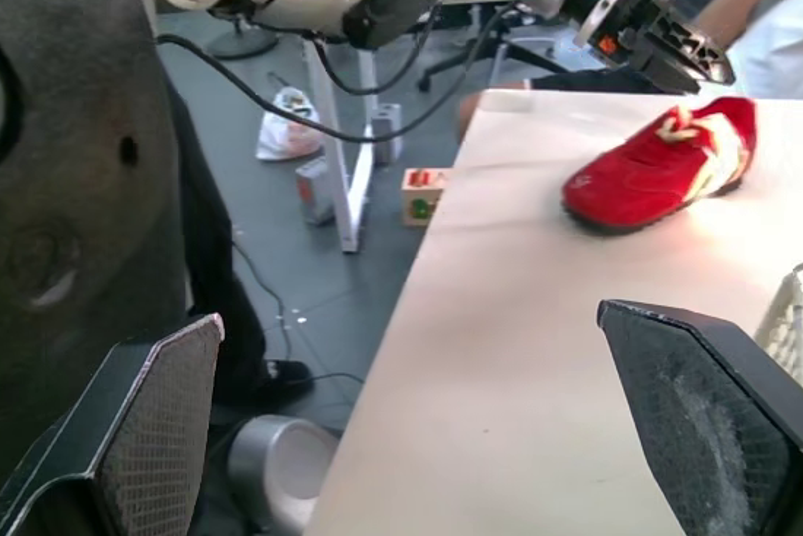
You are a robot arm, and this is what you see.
How long is the red shoe located at <691, 155>, as best you can tell?
6.0 in.
Tell me the distance between the camera and the red shoe located at <691, 155>.
Its depth is about 16.1 in.
